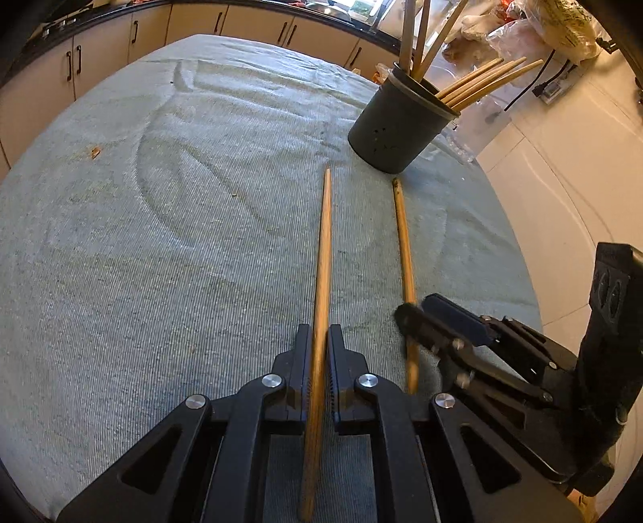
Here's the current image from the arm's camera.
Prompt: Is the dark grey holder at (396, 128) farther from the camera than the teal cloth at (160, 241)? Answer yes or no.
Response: Yes.

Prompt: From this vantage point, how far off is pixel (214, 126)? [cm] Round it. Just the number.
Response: 18

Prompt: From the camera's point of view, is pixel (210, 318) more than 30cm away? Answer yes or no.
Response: No.

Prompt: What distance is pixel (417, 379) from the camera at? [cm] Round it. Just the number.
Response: 14

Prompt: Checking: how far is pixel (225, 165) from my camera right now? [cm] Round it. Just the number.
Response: 16

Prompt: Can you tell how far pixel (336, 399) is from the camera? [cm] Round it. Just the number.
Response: 8

